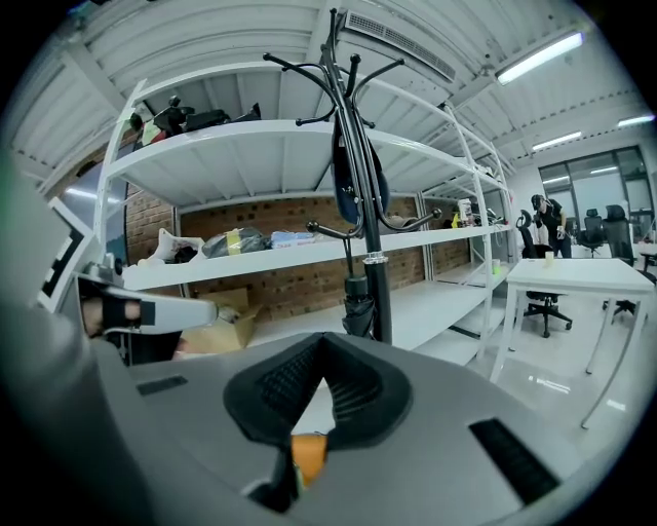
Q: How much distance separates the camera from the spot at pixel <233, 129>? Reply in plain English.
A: The depth is 0.350 metres.
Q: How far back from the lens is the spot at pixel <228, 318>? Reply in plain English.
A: 0.635 metres or so.
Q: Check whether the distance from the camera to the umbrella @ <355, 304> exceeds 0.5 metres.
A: no
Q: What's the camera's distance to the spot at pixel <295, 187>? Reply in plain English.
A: Its depth is about 0.961 metres.
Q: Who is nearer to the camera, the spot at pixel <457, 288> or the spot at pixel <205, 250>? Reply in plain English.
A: Pretty sure it's the spot at pixel <205, 250>.
